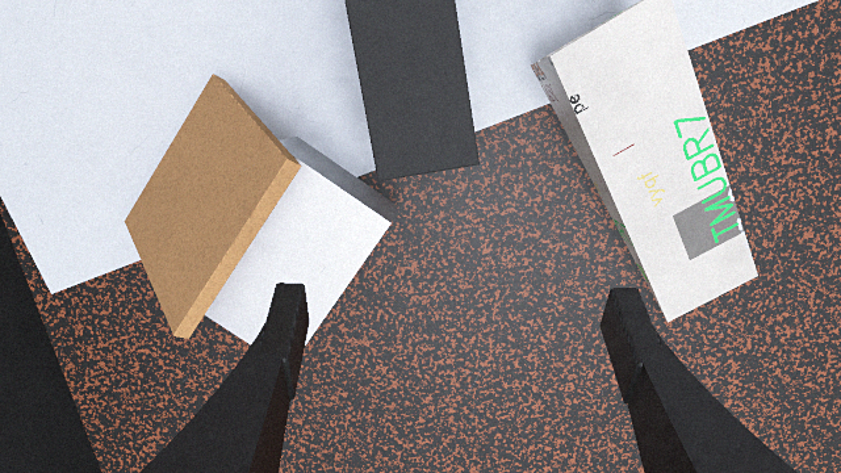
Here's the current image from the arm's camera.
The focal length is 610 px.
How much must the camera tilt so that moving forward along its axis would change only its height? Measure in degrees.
12
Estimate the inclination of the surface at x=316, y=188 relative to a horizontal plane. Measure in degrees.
0
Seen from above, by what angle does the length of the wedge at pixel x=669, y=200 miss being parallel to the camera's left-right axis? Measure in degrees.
60
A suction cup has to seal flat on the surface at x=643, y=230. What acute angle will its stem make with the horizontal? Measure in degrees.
70
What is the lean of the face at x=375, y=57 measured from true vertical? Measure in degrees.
90
